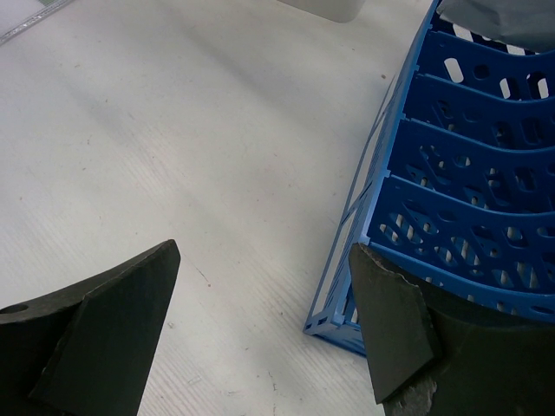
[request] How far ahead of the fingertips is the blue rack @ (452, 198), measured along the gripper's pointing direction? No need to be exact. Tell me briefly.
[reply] Estimated 7 cm.
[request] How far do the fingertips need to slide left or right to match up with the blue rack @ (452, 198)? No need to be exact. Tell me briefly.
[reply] Something like 12 cm to the right.
